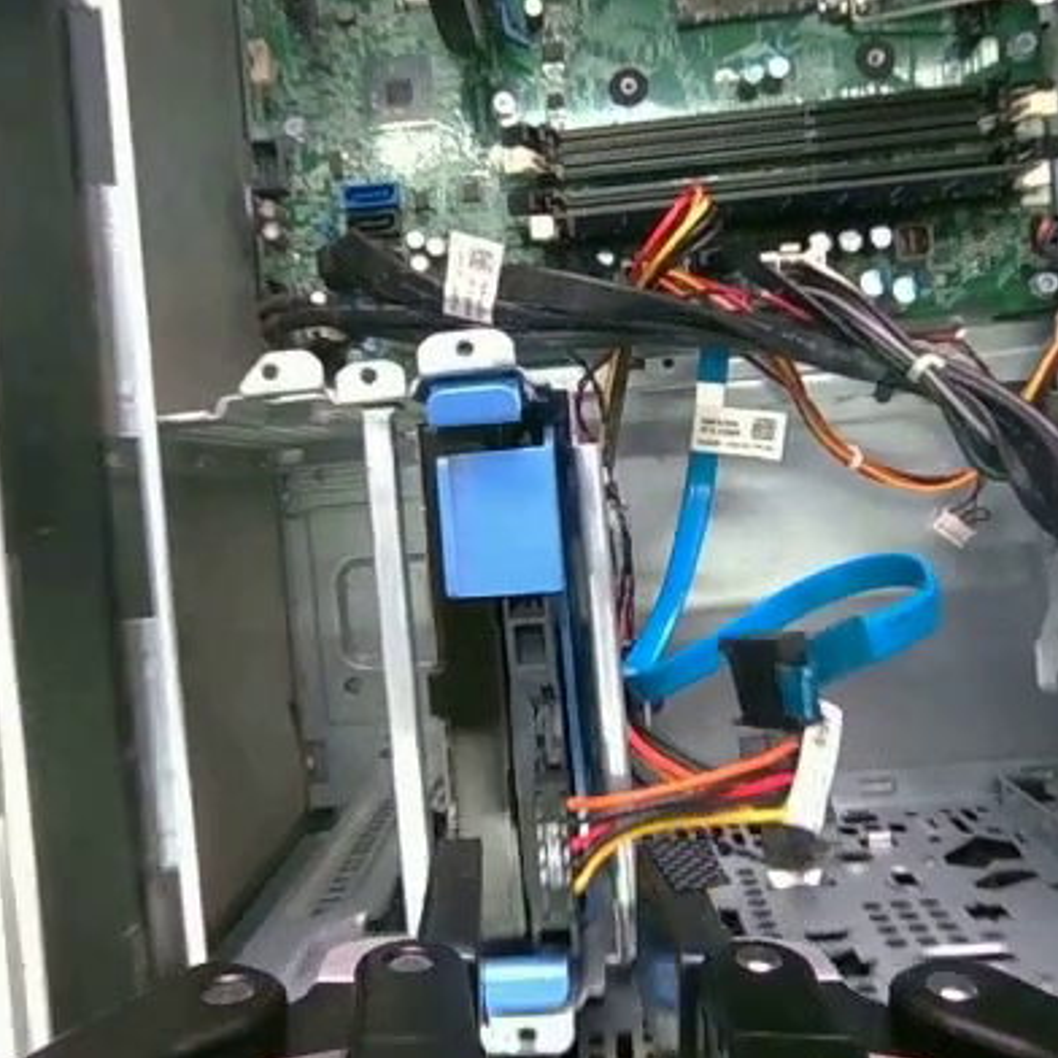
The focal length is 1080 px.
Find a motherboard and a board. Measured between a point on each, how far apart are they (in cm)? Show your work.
Motherboard: pixel (522, 28), depth ≈ 32.9 cm
Board: pixel (360, 95), depth ≈ 33.6 cm
Difference across the image ≈ 5.4 cm
Depth difference = 33.6 - 32.9 = 0.7 cm
Straight-line distance = √(difference across the image² + depth difference²) = √(5.4² + 0.7²) = 5.4 cm
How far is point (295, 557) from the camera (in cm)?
35.1
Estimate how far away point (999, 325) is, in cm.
32.4
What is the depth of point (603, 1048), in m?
0.189
